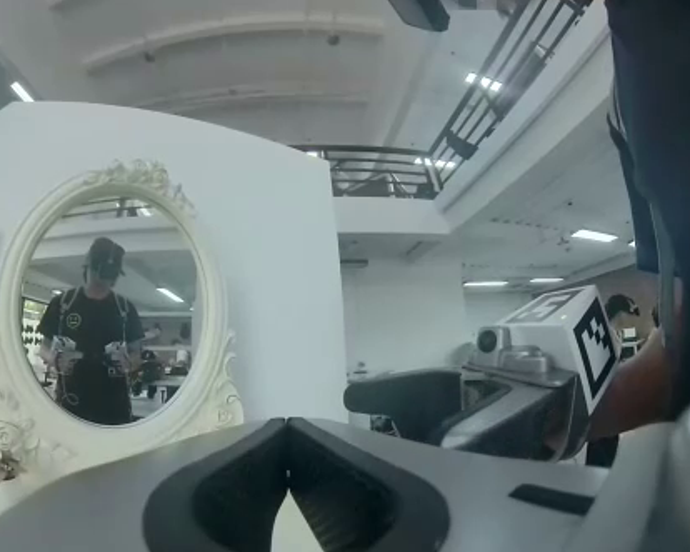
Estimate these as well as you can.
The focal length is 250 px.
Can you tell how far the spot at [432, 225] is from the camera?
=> Roughly 11.6 feet
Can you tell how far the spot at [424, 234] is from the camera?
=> Roughly 11.6 feet
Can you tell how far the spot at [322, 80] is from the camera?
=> Roughly 13.3 feet
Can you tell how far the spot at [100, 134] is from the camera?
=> Roughly 3.0 feet
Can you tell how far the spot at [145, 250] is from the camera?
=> Roughly 1.8 feet
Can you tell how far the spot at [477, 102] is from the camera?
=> Roughly 9.5 feet
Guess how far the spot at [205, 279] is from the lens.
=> Roughly 2.1 feet
